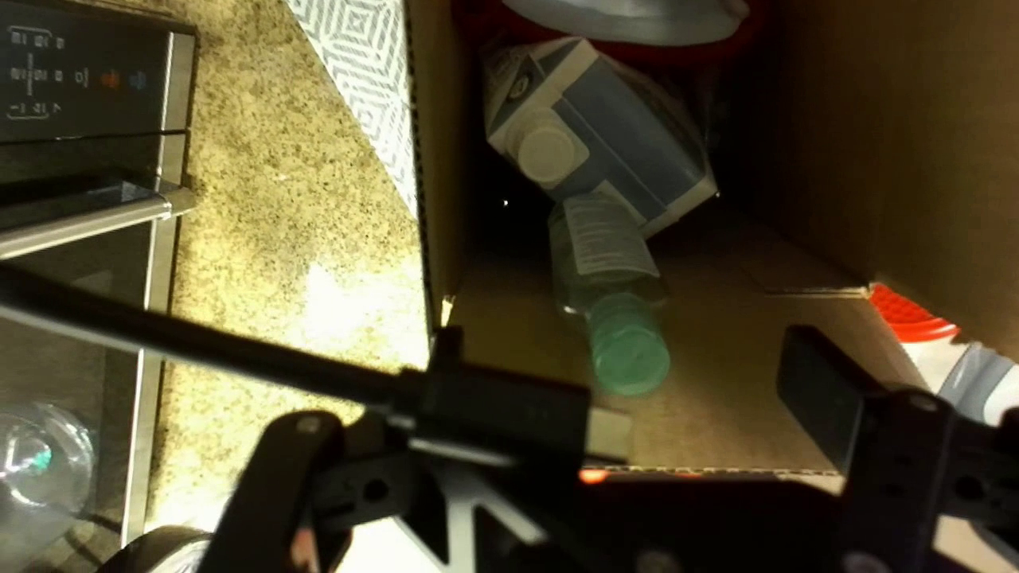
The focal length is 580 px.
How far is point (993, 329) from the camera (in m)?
0.162
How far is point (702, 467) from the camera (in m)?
0.164
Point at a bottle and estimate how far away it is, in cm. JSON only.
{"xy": [607, 279], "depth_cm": 19.9}
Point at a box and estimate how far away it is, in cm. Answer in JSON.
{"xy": [868, 185], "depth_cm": 22.5}
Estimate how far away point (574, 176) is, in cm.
25.8
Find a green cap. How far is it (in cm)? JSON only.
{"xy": [627, 344], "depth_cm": 17.2}
